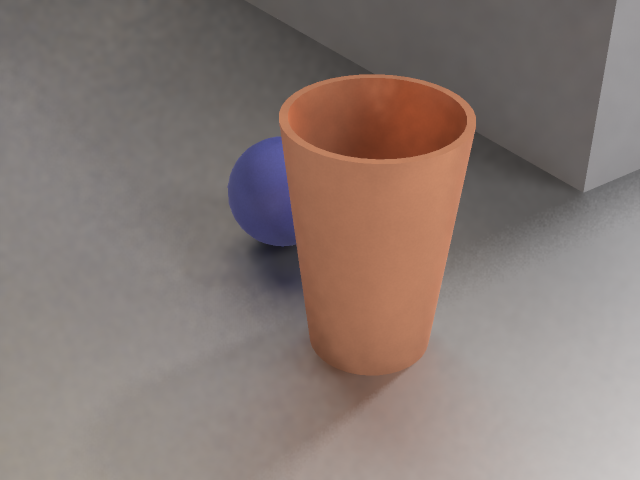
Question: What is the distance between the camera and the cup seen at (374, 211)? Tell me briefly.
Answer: Depth: 31.7 centimetres.

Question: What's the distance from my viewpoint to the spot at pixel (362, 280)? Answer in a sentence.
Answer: It's 33.7 centimetres away.

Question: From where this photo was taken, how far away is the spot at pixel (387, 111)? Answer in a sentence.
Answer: That's 36.3 centimetres.

